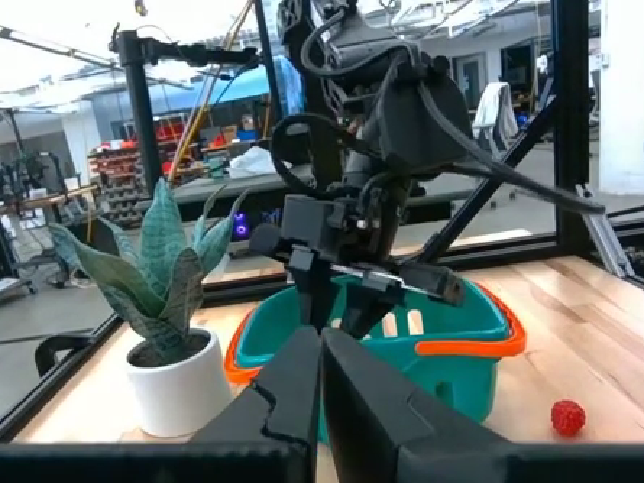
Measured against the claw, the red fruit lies right.
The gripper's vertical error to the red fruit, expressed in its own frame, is 0.184 meters down.
